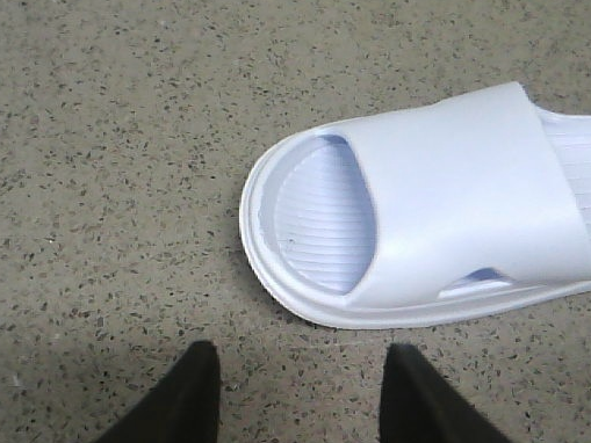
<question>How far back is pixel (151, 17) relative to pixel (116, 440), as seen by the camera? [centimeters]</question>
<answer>around 22.2 centimetres</answer>
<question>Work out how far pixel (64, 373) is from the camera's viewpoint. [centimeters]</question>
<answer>around 21.2 centimetres</answer>
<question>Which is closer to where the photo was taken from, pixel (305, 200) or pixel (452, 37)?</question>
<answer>pixel (305, 200)</answer>
